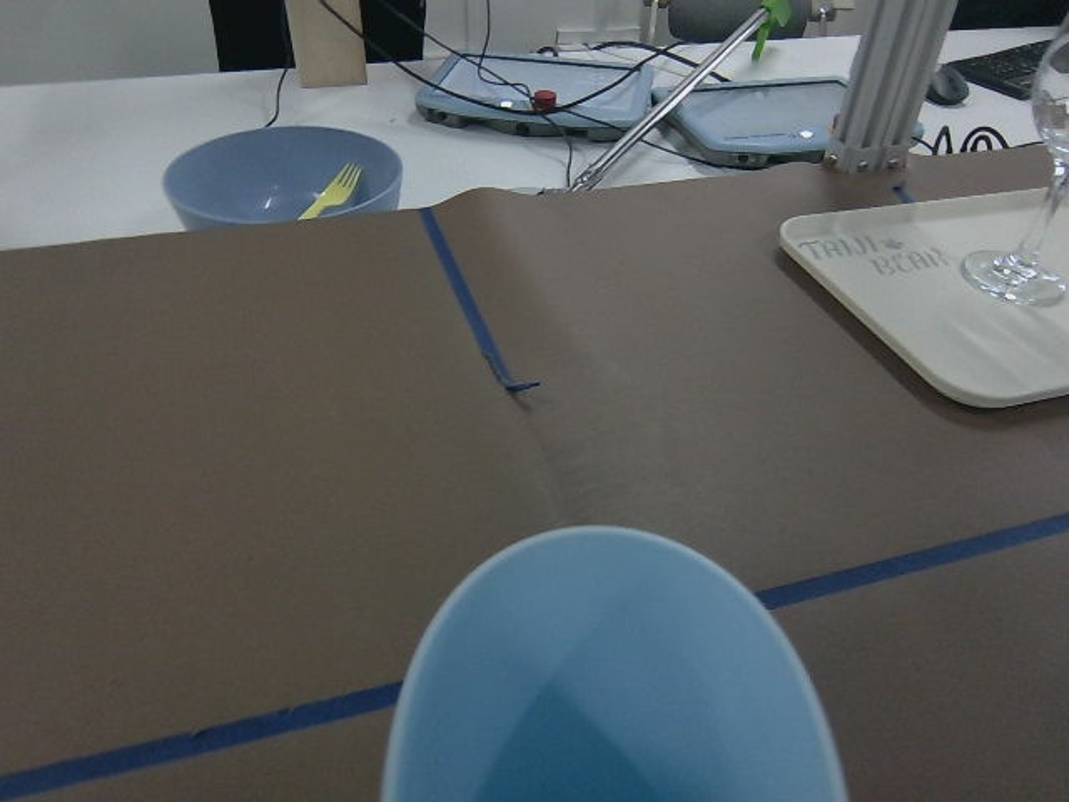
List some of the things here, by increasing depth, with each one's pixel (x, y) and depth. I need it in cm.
- clear wine glass: [1018, 276]; 54.4 cm
- white tray: [896, 268]; 55.7 cm
- blue bowl: [258, 176]; 71.5 cm
- yellow fork: [341, 187]; 72.6 cm
- black keyboard: [1009, 72]; 120.3 cm

